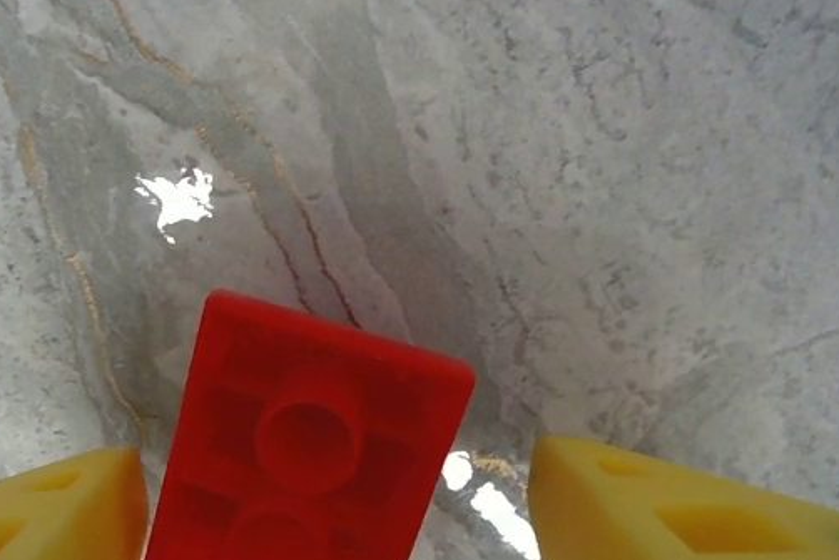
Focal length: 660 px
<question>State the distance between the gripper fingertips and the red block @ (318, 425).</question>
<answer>About 2 cm.</answer>
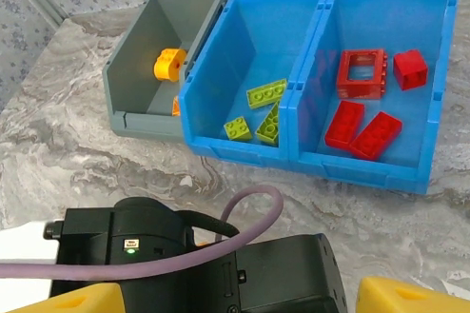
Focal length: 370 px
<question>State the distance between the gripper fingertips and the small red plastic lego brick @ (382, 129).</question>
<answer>About 41 cm.</answer>
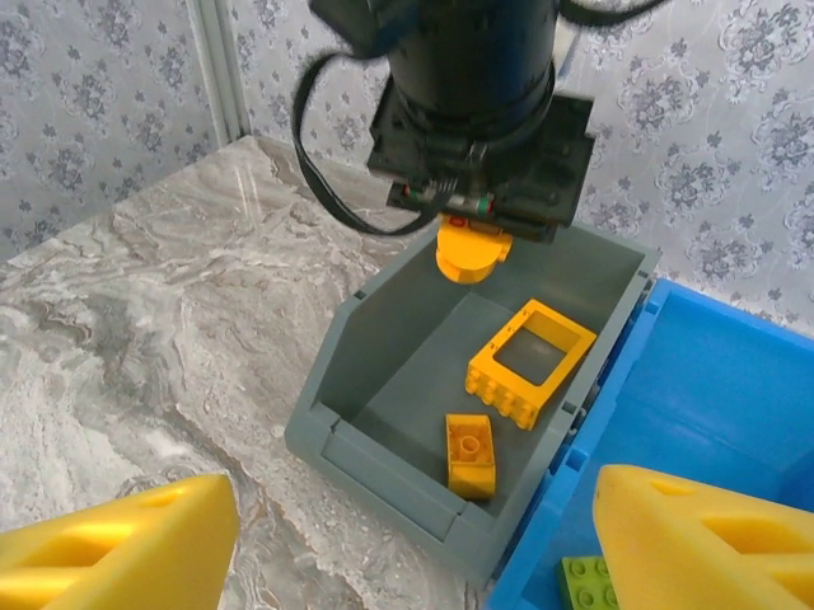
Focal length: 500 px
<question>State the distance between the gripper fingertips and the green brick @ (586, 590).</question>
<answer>About 25 cm.</answer>
